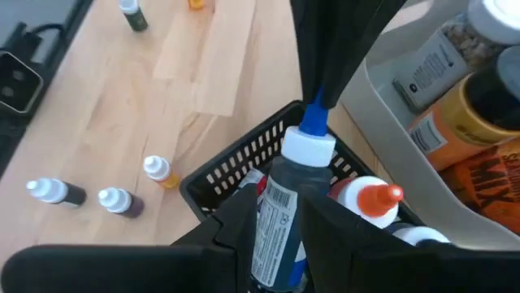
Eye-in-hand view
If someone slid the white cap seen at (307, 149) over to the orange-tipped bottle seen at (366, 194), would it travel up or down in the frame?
down

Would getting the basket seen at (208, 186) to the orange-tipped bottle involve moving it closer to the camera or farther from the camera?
closer

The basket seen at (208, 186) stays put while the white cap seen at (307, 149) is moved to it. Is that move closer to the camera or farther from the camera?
farther

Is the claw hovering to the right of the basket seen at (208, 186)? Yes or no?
Yes.

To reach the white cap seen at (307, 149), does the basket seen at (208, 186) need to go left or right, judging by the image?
right

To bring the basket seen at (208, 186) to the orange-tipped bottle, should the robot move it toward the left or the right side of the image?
right

